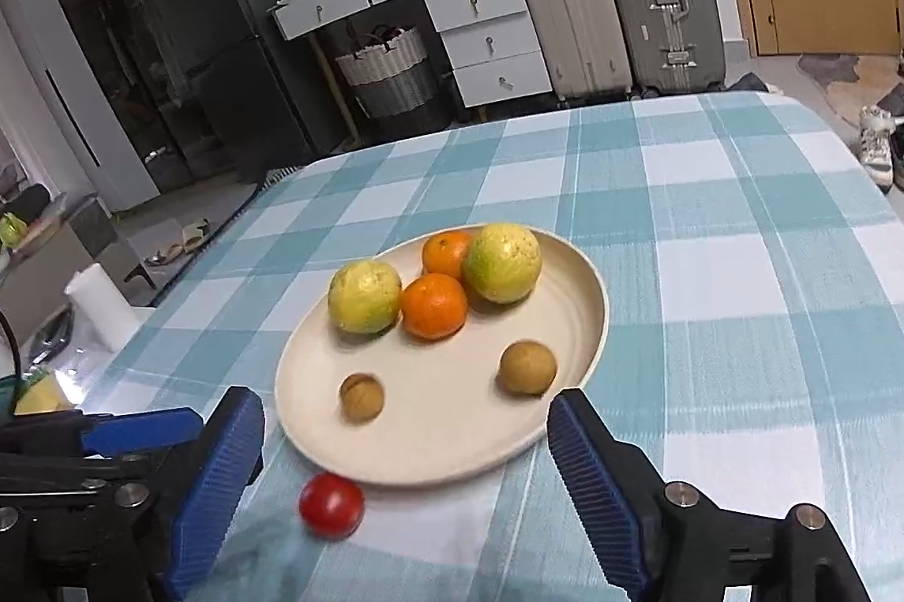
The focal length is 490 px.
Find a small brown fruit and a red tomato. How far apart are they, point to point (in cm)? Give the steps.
Small brown fruit: pixel (358, 390), depth ≈ 26.5 cm
Red tomato: pixel (332, 504), depth ≈ 21.0 cm
Gap across the image ≈ 4.5 cm
Depth gap = 26.5 − 21.0 = 5.5 cm
Distance = √(gap across the image² + depth gap²) = √(4.5² + 5.5²) = 7.1 cm
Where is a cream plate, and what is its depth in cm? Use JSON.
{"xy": [446, 422], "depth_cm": 25.2}
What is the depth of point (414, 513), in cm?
21.7
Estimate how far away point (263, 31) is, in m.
1.859
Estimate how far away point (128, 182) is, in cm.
291.1
